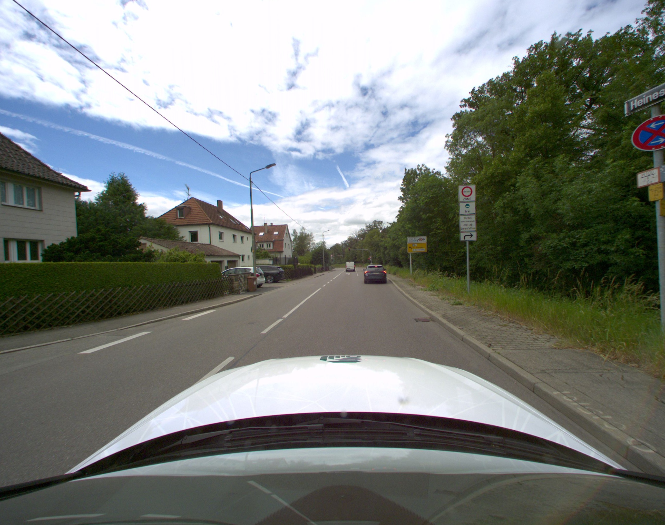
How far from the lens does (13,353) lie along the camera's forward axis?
5181 millimetres

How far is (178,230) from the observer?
1180 inches

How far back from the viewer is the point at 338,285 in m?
18.4

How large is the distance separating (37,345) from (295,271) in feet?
76.6

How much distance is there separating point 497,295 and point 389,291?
7565mm

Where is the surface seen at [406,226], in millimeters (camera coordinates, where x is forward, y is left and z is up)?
(25503, -7070, 3491)

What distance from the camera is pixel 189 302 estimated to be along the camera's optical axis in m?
11.4

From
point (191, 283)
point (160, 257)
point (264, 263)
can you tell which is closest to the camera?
point (191, 283)

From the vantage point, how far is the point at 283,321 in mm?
7237

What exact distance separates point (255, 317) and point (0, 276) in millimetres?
6365

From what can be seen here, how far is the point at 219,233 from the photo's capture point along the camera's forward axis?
1243 inches

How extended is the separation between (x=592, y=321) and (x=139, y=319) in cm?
1122

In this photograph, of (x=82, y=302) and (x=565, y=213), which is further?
(x=565, y=213)

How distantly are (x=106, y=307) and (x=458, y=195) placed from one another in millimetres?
12116

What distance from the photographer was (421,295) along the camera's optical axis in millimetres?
10994

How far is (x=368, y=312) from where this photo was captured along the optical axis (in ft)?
26.8

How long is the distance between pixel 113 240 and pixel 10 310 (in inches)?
309

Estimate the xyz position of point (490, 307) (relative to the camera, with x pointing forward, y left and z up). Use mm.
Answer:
(6855, -4230, -1254)

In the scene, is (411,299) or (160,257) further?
(160,257)

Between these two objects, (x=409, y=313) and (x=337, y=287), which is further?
(x=337, y=287)

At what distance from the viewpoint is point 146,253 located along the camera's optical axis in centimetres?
1702

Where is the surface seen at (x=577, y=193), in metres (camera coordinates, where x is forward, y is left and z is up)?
(8.29, -8.02, 2.23)

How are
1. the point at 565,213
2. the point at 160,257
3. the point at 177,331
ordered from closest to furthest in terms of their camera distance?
the point at 177,331 < the point at 565,213 < the point at 160,257
